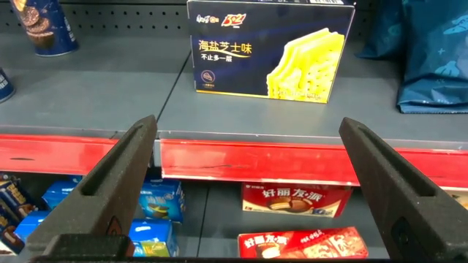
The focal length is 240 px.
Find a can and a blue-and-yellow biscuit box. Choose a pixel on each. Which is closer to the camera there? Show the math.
Can: pixel (39, 13), depth: about 36.0 cm
Blue-and-yellow biscuit box: pixel (268, 42), depth: about 28.8 cm
Depths: 28.8 < 36.0
Closer: blue-and-yellow biscuit box
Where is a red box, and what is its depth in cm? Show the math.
Pixel: (285, 198)
Opposite edges: (242, 197), (346, 201)
Span in the image = sqrt((346 - 242)^2 + (201 - 197)^2) = 104 px
Physical span: about 26.0 cm
Distance = focal length * physical span / span in the image = 240 * 26.0 / 104 = 60.0 cm
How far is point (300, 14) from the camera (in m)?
0.27
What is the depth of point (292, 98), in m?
0.32
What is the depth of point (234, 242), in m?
0.56
